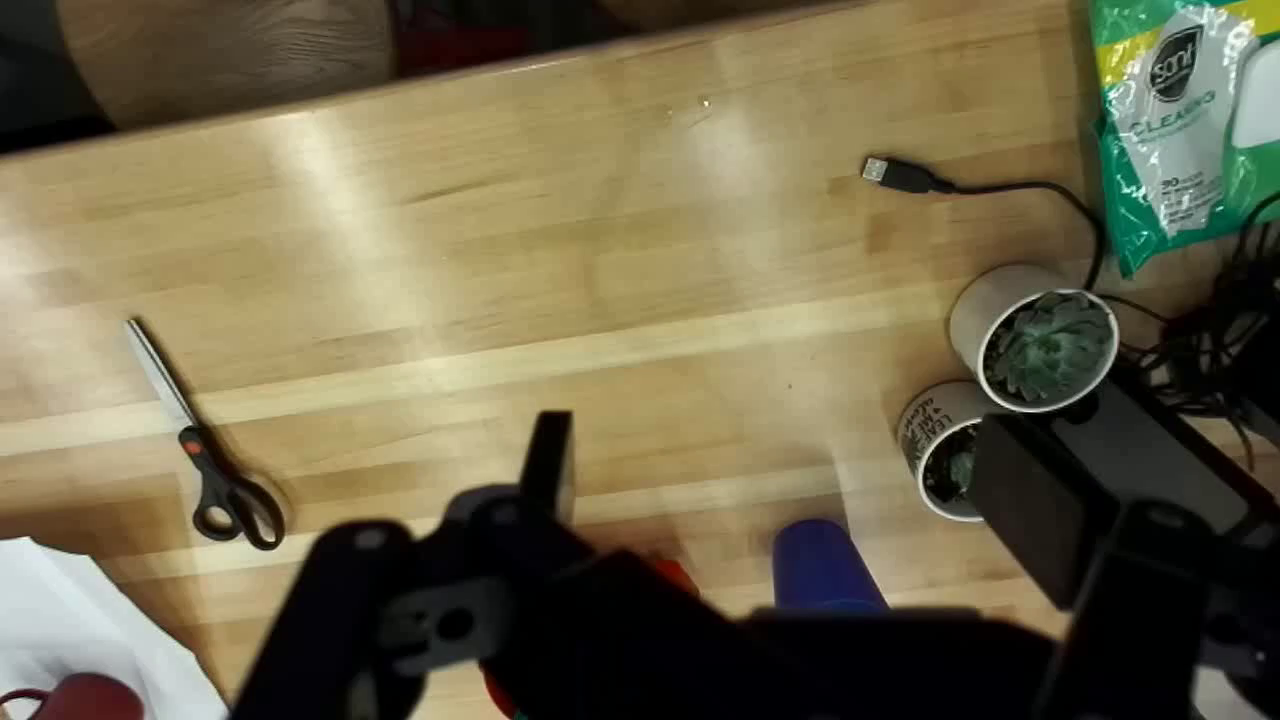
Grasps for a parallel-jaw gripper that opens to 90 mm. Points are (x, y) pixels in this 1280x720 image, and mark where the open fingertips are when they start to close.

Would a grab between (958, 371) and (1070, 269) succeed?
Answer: Yes

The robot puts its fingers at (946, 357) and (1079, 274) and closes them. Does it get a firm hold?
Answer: Yes

